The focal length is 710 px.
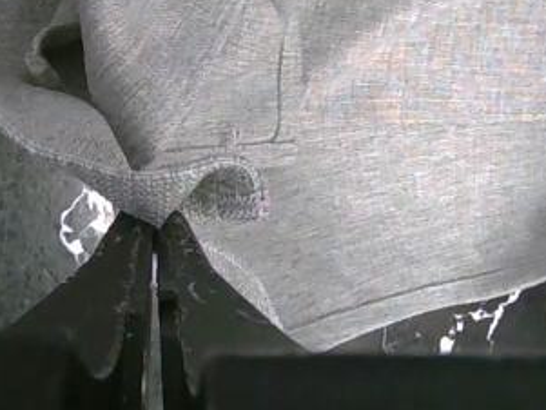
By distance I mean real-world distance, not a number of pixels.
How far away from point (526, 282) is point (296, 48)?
0.150 metres

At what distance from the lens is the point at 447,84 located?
287 millimetres

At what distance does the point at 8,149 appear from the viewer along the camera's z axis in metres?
0.240

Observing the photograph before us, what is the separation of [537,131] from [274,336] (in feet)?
0.839

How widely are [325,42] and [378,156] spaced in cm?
5.6

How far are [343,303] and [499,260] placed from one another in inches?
2.88

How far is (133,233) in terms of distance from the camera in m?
0.127

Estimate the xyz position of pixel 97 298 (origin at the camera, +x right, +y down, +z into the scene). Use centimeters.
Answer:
(-2.4, 1.3, 9.6)

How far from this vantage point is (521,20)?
0.292m

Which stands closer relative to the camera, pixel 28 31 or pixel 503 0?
pixel 28 31

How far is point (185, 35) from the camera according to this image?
0.195 meters

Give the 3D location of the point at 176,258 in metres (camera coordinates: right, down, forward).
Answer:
(-0.016, 0.008, 0.114)

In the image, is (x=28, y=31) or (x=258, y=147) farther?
(x=258, y=147)

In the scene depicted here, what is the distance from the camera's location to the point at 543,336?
1.193 feet

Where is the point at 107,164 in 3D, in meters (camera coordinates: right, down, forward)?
(-0.033, -0.008, 0.138)

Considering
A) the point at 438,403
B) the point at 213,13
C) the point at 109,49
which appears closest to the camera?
the point at 438,403

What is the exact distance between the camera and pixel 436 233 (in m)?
0.310

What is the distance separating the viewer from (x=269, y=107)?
0.254m

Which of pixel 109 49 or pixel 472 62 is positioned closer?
pixel 109 49

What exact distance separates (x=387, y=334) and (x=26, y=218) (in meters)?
0.167

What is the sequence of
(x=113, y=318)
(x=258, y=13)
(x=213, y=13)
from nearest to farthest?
1. (x=113, y=318)
2. (x=213, y=13)
3. (x=258, y=13)

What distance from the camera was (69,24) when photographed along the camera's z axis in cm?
21.3

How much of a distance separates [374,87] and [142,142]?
0.133m
